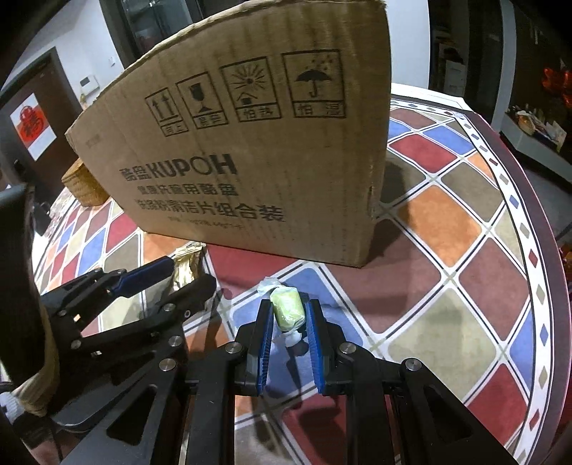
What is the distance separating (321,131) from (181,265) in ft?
0.499

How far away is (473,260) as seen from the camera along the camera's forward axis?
0.429ft

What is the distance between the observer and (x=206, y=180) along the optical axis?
0.107m

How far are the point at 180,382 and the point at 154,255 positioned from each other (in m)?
0.172

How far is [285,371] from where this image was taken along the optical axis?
120 millimetres

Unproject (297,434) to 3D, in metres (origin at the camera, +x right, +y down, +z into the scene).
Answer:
(0.005, 0.111, 0.095)

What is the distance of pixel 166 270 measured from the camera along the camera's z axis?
0.524 ft

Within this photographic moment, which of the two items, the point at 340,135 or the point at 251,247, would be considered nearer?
the point at 340,135

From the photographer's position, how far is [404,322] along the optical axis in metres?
0.122

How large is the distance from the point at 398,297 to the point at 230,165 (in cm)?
12.8

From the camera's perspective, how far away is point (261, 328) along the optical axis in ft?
0.301

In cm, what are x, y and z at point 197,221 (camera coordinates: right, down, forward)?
(-6.8, -1.8, 15.2)

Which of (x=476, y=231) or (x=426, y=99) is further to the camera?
(x=426, y=99)

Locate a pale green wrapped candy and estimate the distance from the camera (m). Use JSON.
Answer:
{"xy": [286, 309], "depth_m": 0.121}

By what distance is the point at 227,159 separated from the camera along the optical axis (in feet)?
0.296

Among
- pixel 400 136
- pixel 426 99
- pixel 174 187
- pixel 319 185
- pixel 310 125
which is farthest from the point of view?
pixel 426 99

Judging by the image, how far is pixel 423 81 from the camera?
2.540ft

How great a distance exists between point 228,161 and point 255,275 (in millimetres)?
92

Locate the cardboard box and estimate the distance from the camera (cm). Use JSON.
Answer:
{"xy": [250, 161], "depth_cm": 8.8}
